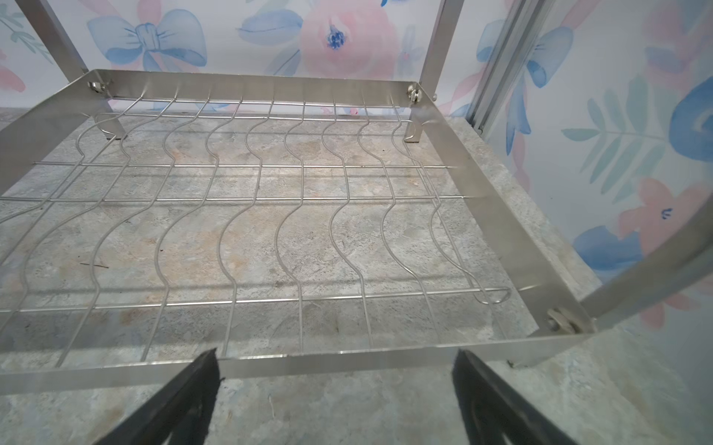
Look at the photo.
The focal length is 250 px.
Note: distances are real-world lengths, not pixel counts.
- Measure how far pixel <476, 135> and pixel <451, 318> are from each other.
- 11.4 in
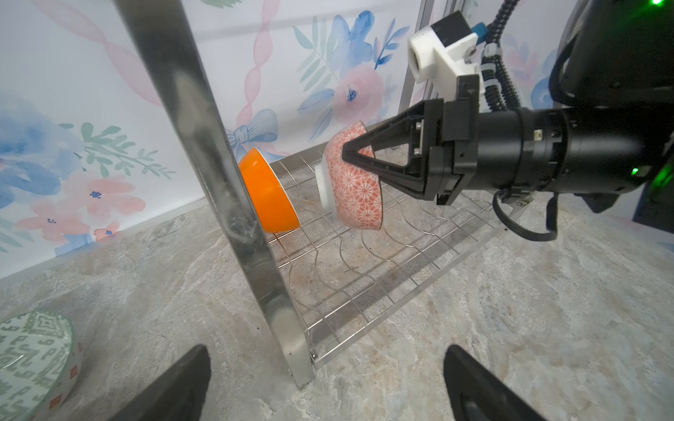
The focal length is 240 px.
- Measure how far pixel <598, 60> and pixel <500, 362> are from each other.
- 11.1 in
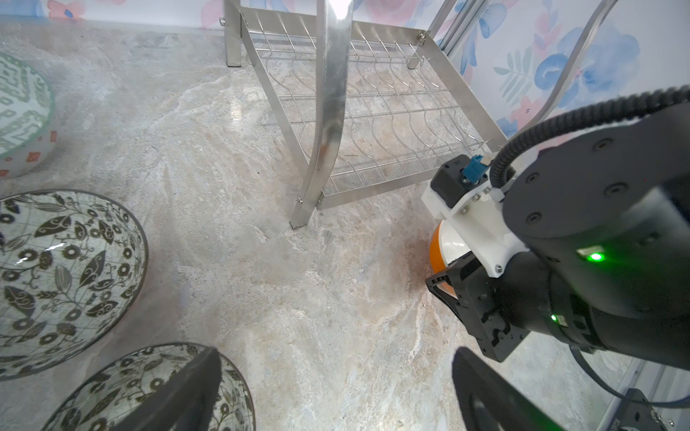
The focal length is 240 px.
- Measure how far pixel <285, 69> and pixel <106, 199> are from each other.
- 12.7 in
